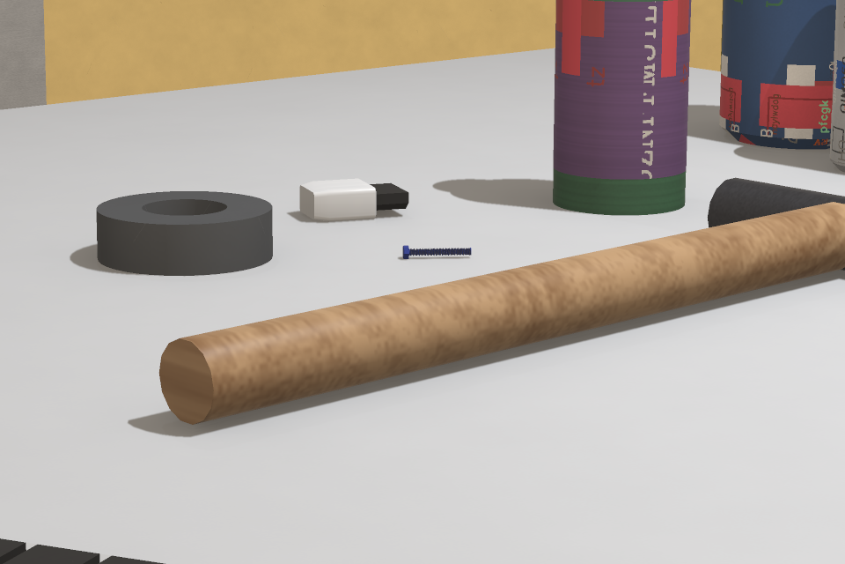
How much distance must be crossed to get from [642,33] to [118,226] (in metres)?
0.23

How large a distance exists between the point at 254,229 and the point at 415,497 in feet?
0.93

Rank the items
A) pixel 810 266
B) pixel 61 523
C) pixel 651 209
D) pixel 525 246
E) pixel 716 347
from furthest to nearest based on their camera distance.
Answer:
pixel 651 209 > pixel 525 246 > pixel 810 266 > pixel 716 347 > pixel 61 523

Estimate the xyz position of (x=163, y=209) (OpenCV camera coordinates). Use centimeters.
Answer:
(-9.9, -2.8, 93.7)

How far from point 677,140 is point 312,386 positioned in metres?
0.34

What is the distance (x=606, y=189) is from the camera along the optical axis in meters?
1.01

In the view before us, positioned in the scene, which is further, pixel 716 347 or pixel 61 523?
pixel 716 347

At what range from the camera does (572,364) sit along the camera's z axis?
77.5 cm

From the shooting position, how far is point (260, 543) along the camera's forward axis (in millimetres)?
605

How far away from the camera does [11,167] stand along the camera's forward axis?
1111 millimetres

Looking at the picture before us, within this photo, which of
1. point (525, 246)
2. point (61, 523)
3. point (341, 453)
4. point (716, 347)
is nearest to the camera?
point (61, 523)

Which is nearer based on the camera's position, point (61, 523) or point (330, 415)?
point (61, 523)

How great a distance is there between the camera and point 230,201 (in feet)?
3.07

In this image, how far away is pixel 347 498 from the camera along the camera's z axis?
0.64 meters

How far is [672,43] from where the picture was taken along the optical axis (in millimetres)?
1002

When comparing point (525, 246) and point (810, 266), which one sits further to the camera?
point (525, 246)

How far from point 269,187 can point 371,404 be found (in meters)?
0.35

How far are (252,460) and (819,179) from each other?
486mm

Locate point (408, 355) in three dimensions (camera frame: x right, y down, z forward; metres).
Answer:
(-0.004, 0.022, 0.746)

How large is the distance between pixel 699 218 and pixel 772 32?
18.6cm

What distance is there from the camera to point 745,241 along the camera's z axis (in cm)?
85.6

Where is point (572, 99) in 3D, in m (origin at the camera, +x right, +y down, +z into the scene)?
(0.062, -0.075, 1.010)

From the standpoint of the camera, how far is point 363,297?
2.835 ft
